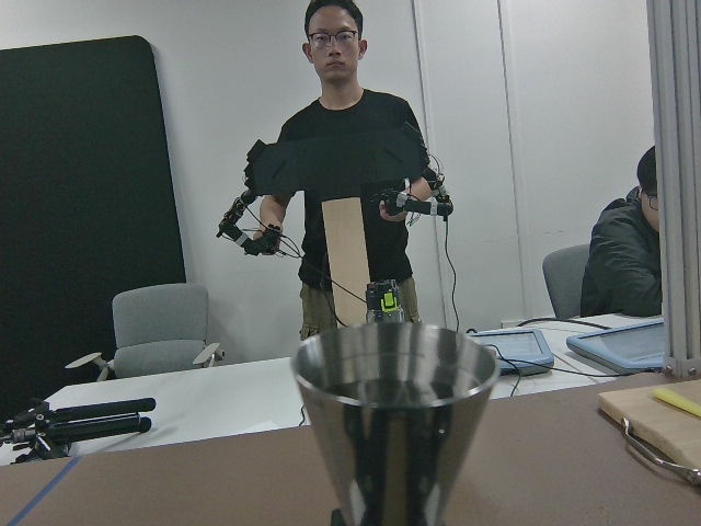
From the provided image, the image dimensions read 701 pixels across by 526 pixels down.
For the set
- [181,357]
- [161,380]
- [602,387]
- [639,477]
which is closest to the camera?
[639,477]

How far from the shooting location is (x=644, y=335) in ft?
3.508

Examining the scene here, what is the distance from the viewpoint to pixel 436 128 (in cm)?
252.3

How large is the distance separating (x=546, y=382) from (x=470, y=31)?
206.0 cm

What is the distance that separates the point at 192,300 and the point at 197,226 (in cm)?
43.7

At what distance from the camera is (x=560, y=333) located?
49.38 inches

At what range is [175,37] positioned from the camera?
7.879 feet

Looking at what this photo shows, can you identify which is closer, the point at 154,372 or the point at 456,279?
the point at 154,372

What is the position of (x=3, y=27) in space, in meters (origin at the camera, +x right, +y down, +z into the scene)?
(-1.596, -1.094, 2.321)

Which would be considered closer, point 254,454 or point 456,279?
point 254,454

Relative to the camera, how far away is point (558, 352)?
3.699ft

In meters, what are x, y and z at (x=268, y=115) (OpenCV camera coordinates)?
(-0.400, -0.732, 2.481)

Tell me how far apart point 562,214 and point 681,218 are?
212.8cm

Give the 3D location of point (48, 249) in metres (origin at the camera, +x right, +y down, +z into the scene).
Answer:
(-1.374, -0.076, 2.311)

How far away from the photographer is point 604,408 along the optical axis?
58.2cm

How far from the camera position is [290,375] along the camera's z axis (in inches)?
47.12

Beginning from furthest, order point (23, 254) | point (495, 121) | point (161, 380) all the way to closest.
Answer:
1. point (495, 121)
2. point (23, 254)
3. point (161, 380)

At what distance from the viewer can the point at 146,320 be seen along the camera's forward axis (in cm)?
223.8

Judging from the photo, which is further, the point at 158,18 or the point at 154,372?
the point at 158,18

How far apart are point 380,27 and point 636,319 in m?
1.819

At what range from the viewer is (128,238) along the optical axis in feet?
7.770

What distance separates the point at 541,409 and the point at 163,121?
2.260 metres

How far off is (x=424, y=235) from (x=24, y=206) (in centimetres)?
186.8
